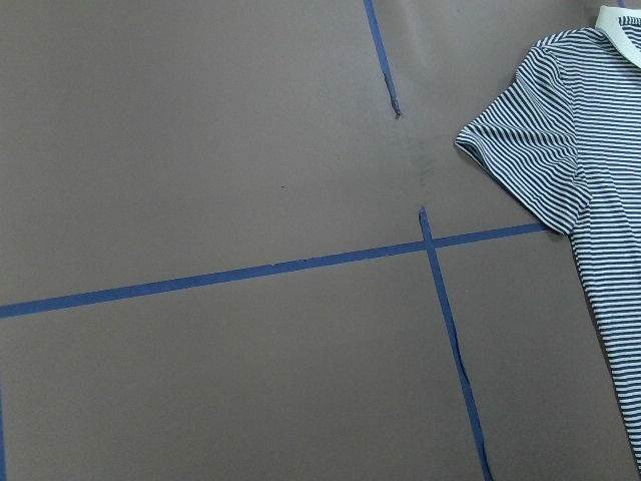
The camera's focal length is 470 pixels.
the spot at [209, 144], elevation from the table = 0.0 centimeters
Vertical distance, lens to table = 43.2 centimeters
